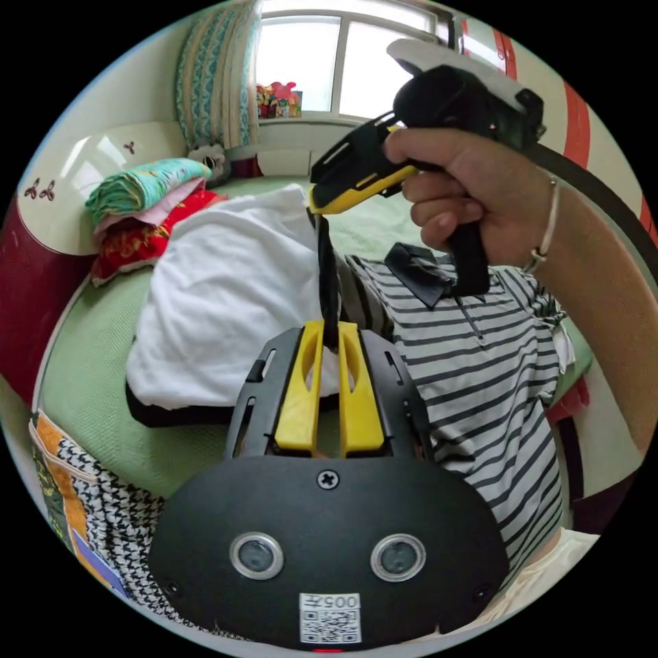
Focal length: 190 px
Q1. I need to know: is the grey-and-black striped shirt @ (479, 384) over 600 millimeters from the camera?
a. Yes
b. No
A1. b

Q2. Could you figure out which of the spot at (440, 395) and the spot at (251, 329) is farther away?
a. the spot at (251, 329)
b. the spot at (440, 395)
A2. b

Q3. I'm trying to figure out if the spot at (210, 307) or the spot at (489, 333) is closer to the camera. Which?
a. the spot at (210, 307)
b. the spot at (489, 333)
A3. a

